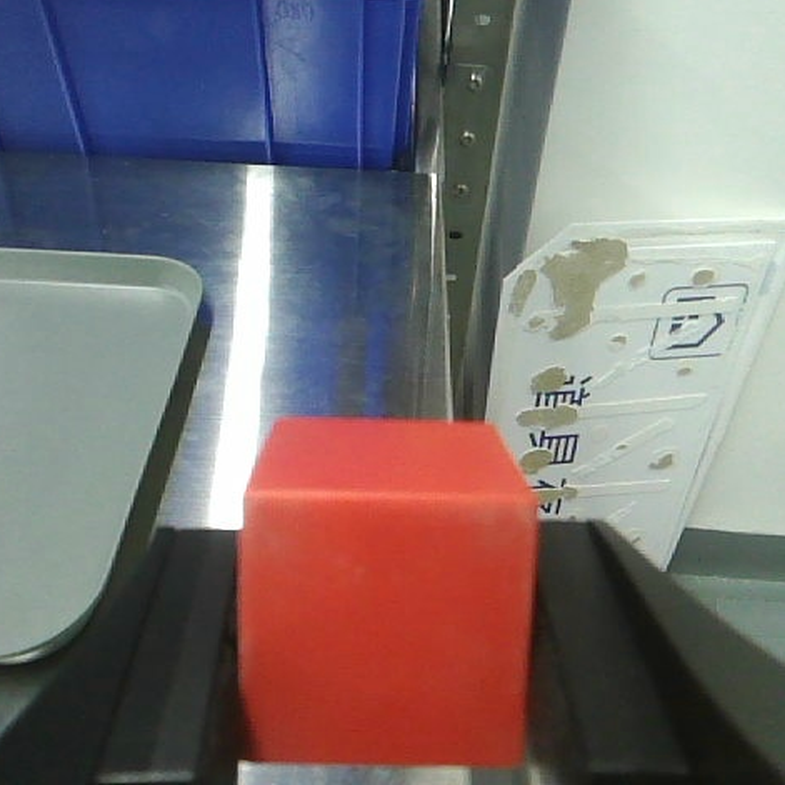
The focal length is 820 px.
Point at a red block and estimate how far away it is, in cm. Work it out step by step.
Location: (390, 530)
Endpoints: (241, 589), (532, 595)
Apparent span = √((532 - 241)² + (595 - 589)²) = 291 px
Physical span ≈ 3.2 cm
Depth = focal length · physical span / apparent span = 820 · 3.2 / 291 = 9.0 cm
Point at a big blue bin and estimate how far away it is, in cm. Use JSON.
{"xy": [295, 75], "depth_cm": 53.5}
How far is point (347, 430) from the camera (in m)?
0.12
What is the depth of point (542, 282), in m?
0.86
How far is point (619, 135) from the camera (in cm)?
77.6
